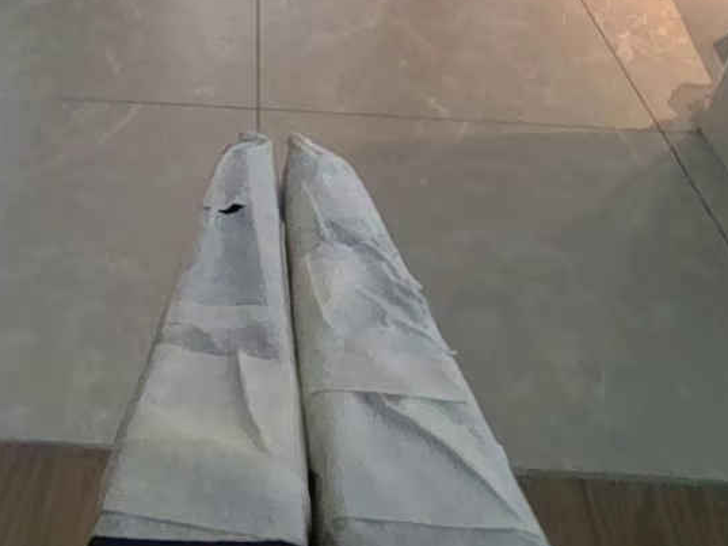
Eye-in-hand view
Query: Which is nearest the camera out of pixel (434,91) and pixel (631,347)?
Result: pixel (631,347)
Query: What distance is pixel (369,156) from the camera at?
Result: approx. 129.0cm
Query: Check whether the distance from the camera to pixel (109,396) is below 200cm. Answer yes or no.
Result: yes
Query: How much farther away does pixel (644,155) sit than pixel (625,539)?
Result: approx. 50.3cm
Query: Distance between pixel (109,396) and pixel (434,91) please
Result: approx. 79.5cm
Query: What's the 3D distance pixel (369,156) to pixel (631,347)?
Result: approx. 43.3cm
